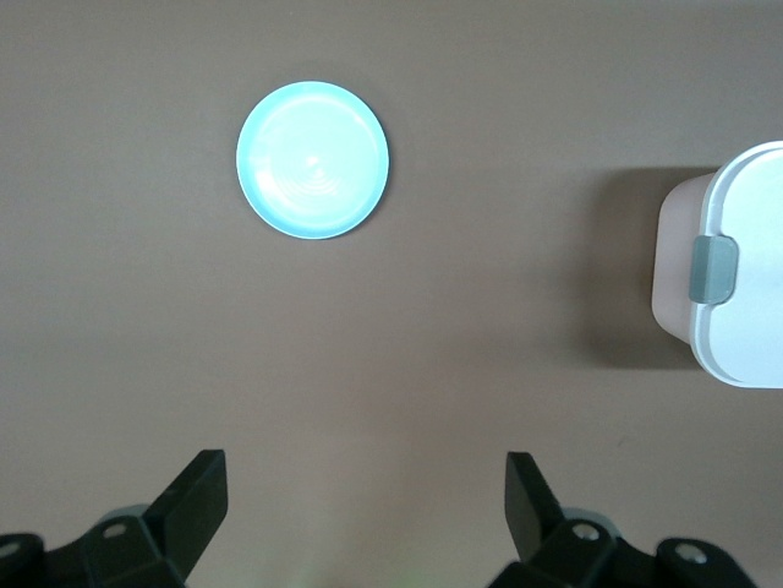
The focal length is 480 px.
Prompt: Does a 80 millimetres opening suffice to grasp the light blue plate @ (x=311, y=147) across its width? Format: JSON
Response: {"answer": false}

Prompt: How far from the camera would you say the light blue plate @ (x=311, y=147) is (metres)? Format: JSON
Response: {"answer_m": 0.579}

